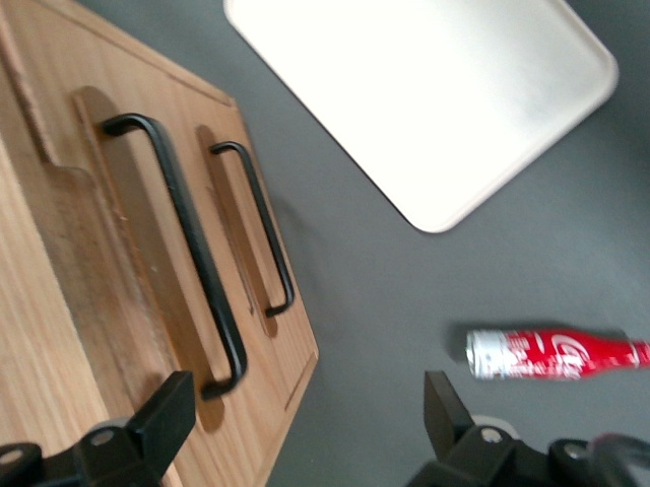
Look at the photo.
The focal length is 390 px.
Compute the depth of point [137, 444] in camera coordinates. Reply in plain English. Estimated at 10.5 cm.
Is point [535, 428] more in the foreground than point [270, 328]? No
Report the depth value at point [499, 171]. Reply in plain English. I'd estimate 44.8 cm.
